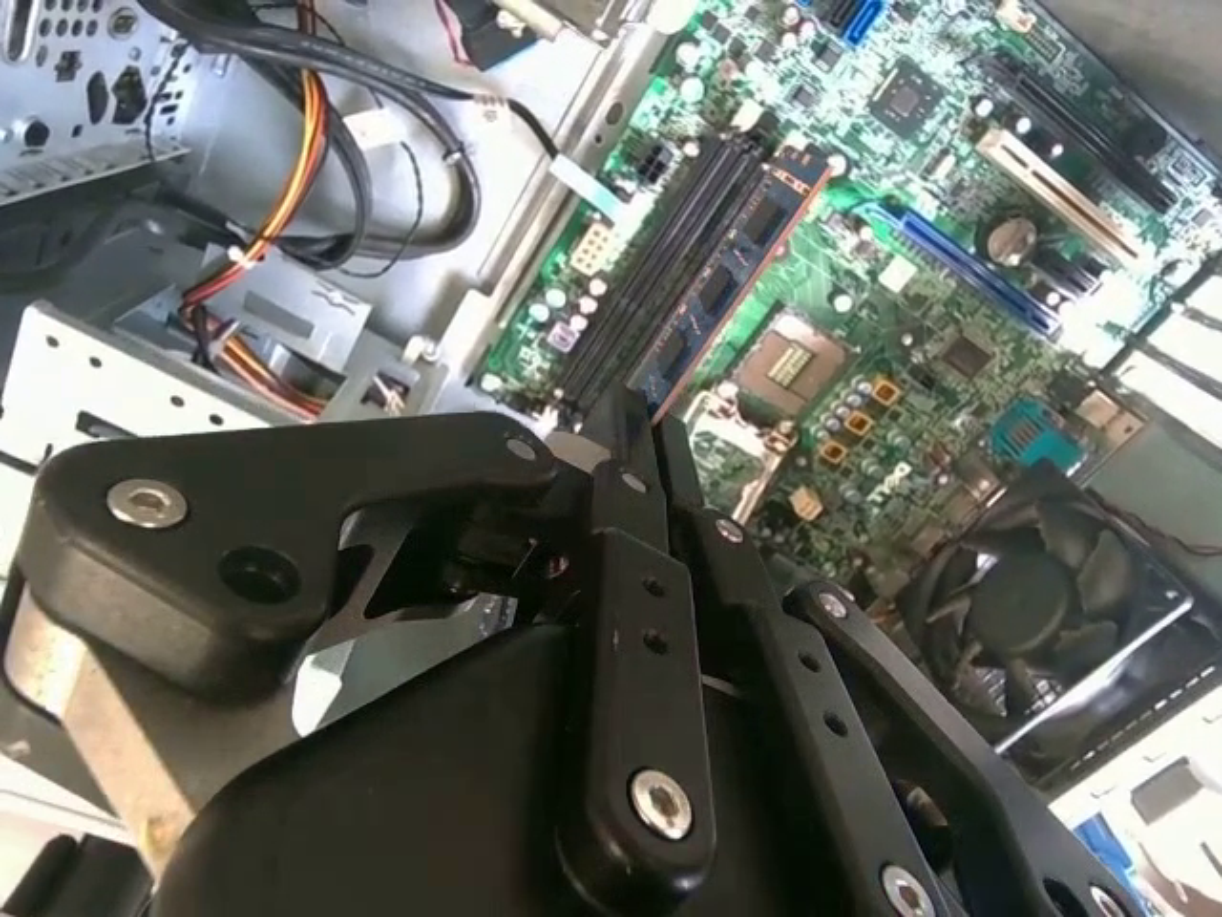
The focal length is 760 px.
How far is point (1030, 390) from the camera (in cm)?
35.5
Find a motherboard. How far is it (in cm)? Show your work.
Position in the image: (881, 237)
Edges: (628, 126), (1119, 398)
Apparent span = sqrt((1119 - 628)**2 + (398 - 126)**2) = 561 px
Real span ~ 24.7 cm
Depth = focal length * real span / apparent span = 760 * 24.7 / 561 = 33.5 cm
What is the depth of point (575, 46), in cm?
29.4
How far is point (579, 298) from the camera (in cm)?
32.1
